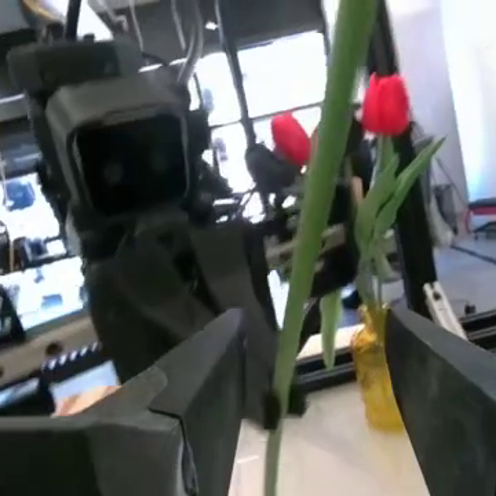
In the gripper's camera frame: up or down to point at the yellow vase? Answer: Down, in its own frame.
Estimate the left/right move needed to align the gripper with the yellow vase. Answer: 8.4cm right to line up with the yellow vase.
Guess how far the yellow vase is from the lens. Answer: Looks like 46.0cm.
